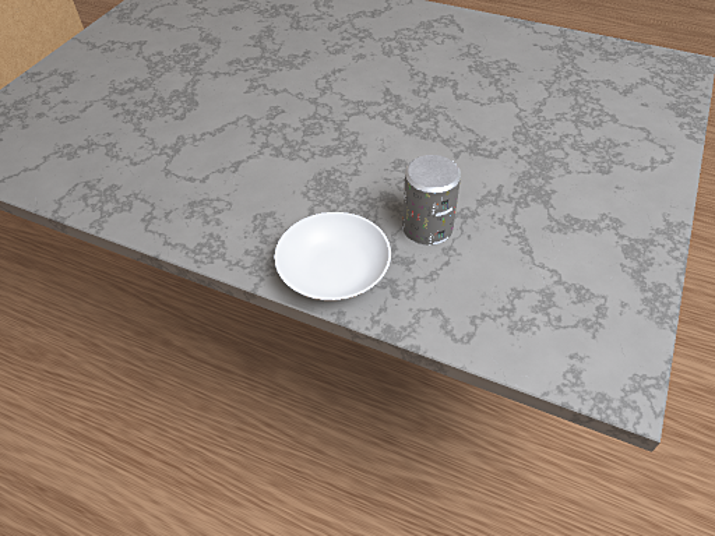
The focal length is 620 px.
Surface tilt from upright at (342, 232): 51 degrees
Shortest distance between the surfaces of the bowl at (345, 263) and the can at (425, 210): 4.0 cm
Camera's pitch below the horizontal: 50 degrees
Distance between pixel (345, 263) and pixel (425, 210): 13.2 cm
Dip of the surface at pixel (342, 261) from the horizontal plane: 0 degrees
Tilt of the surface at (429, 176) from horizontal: 0 degrees
